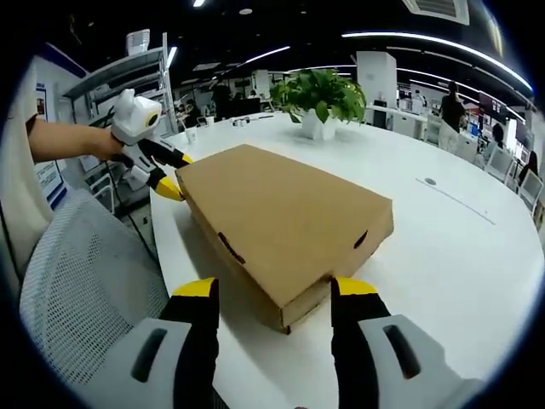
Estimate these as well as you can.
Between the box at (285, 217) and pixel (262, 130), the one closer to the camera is the box at (285, 217).
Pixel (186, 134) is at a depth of 0.855 m.
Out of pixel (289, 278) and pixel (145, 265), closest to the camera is pixel (289, 278).
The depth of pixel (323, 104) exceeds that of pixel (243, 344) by 0.372 m.
